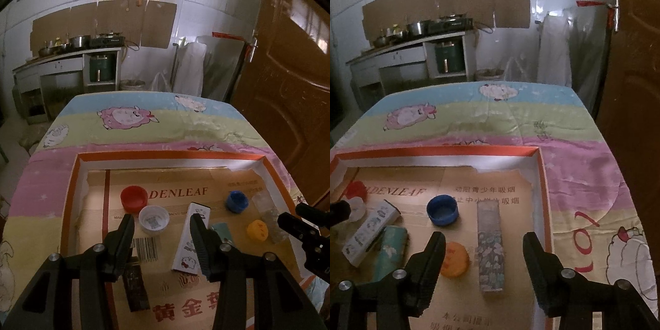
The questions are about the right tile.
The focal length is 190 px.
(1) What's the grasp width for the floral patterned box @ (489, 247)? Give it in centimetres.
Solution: 1.9 cm.
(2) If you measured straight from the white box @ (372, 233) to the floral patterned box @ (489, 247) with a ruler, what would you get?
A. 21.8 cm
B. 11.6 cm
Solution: B
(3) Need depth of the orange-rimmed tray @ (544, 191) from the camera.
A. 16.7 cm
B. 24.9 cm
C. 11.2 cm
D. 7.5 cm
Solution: A
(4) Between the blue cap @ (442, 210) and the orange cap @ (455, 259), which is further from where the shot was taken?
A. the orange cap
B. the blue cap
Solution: B
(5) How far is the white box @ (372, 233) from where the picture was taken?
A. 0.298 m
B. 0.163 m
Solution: B
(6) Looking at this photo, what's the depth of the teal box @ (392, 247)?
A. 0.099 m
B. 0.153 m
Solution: B
